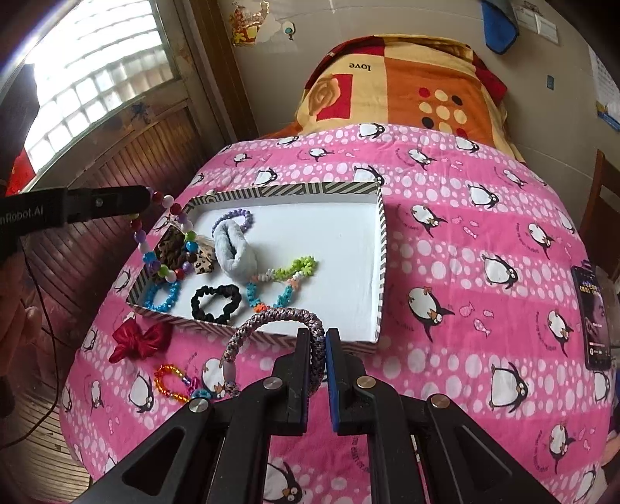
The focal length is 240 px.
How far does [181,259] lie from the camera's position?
1.001ft

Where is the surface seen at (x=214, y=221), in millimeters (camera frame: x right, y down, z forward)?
(-167, -92, 377)

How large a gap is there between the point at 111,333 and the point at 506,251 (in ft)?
1.951

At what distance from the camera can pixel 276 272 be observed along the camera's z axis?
0.274 metres

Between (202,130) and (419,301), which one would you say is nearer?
(419,301)

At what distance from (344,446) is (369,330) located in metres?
0.112

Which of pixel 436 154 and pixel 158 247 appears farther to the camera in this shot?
pixel 436 154

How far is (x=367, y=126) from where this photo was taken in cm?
40.0

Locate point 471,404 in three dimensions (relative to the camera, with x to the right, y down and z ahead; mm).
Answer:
(145, 118, 158)

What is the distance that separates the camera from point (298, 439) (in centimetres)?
17.3

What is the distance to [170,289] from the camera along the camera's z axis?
30.1 cm

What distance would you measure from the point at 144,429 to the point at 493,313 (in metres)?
0.419

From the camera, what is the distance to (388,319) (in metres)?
0.229

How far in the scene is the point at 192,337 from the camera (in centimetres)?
25.2

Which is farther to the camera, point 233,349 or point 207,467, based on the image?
point 233,349

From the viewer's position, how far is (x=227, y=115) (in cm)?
64.5

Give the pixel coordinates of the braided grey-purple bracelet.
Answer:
(271, 322)

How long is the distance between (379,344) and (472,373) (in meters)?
0.099

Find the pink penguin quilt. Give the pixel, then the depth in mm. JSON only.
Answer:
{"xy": [465, 271], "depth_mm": 240}
